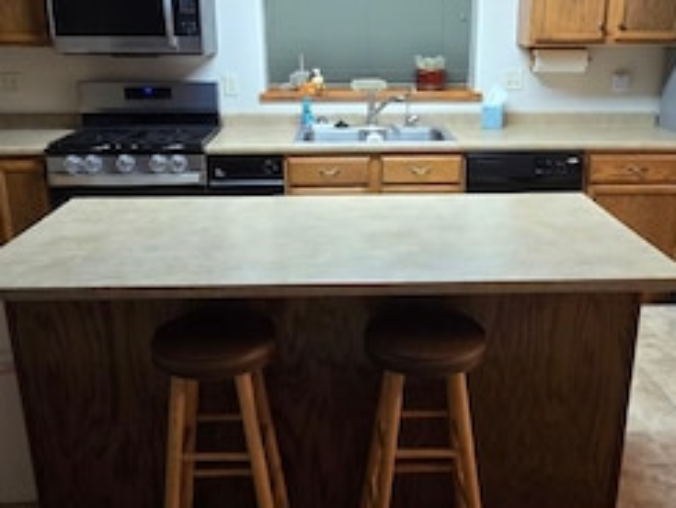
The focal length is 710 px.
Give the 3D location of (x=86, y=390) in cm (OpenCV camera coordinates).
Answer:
(-67, 37, 197)

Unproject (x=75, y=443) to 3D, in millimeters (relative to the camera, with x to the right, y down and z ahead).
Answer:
(-724, 527, 2033)

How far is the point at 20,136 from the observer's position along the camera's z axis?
3784mm

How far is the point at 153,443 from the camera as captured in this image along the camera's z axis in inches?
79.9

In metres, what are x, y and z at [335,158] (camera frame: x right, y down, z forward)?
(0.00, -0.46, 3.45)

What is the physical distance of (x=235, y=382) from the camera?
182cm

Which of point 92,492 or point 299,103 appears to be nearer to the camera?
point 92,492

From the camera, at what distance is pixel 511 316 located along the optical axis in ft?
6.20

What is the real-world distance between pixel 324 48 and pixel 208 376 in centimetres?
346

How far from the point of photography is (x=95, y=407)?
199cm

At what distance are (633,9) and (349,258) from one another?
2.54m

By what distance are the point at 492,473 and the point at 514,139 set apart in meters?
1.98

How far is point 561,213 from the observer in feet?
7.02

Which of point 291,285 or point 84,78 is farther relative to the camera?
point 84,78

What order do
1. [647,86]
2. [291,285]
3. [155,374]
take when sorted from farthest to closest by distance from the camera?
[647,86] → [155,374] → [291,285]

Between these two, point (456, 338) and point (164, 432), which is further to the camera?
point (164, 432)

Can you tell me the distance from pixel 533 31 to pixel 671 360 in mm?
1737

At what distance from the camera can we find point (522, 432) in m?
2.02

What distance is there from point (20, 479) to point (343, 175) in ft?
6.30

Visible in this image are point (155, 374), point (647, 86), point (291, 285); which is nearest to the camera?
point (291, 285)

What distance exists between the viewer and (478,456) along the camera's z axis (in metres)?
2.05

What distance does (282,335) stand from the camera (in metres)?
1.93

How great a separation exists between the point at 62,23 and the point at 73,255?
2.03 metres
